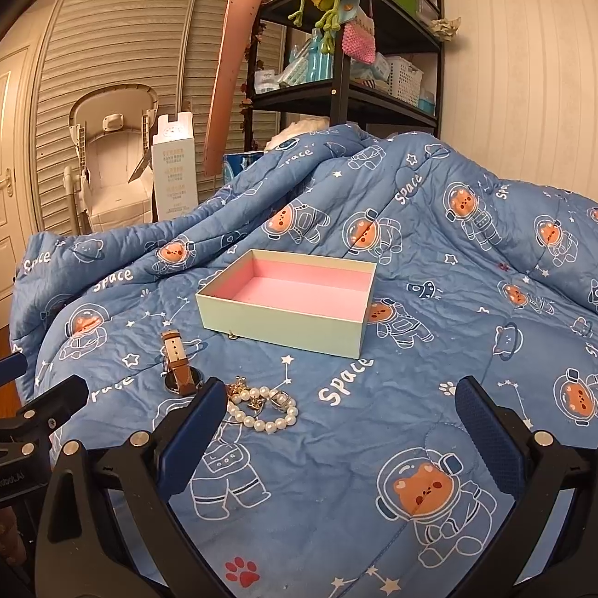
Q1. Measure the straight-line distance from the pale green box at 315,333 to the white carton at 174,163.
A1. Around 599 millimetres.

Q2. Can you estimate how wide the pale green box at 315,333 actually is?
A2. Around 215 millimetres across.

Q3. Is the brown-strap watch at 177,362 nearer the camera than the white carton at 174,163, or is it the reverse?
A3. The brown-strap watch is the nearer one.

